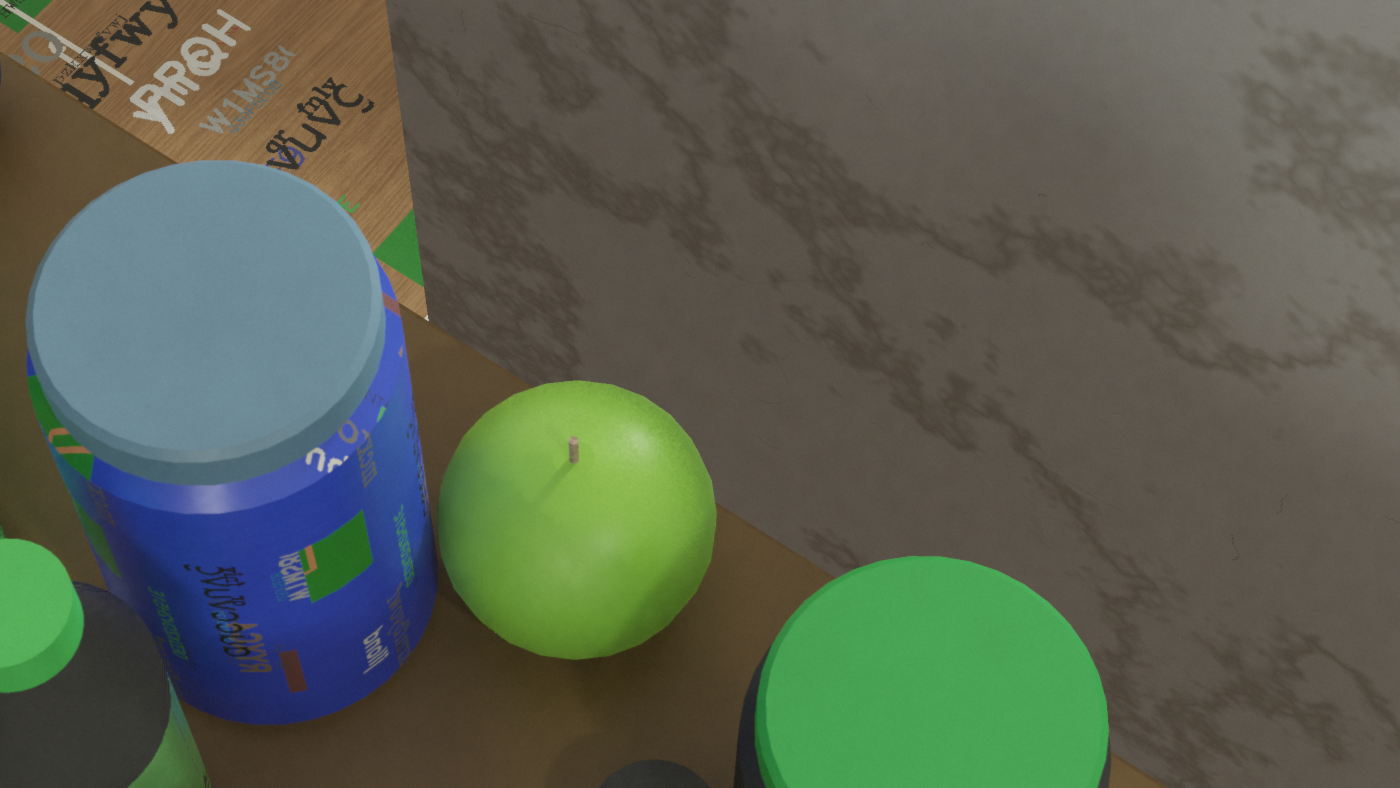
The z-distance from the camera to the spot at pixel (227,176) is 599 mm.
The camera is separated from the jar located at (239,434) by 567 mm.
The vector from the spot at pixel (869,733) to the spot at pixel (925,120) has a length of 417 mm.
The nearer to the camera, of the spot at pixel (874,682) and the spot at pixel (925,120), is the spot at pixel (874,682).
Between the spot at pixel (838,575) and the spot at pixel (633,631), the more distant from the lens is the spot at pixel (838,575).
